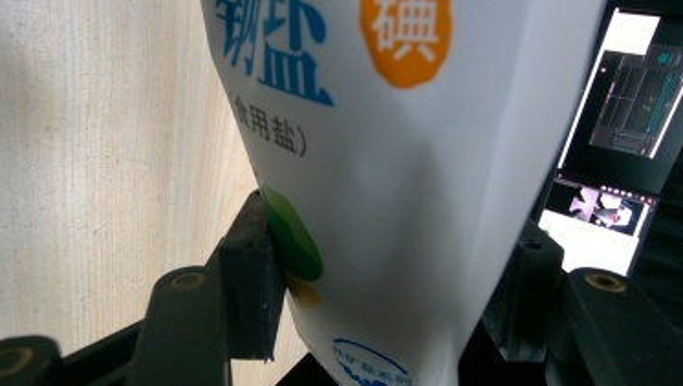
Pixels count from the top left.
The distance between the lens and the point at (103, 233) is 0.185 m.
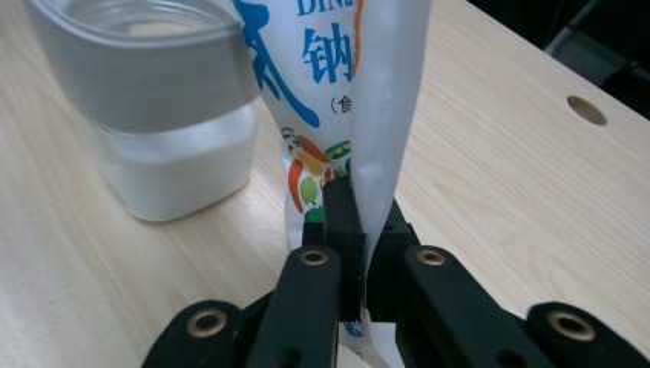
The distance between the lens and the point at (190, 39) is 0.100 m.
